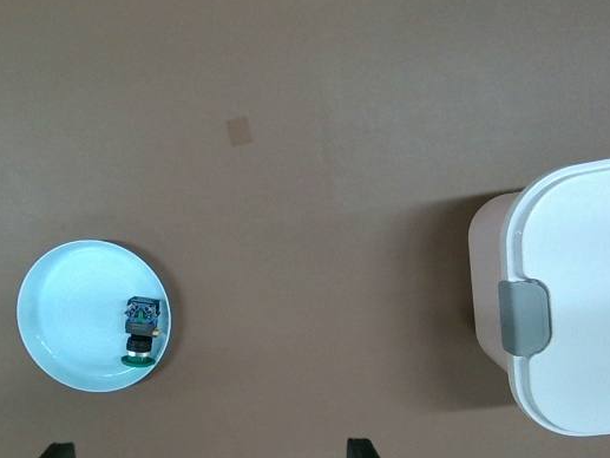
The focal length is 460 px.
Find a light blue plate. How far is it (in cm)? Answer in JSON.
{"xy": [76, 293], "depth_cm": 55.2}
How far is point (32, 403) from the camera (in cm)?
57.8
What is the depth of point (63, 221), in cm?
54.1
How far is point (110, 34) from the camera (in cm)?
50.7
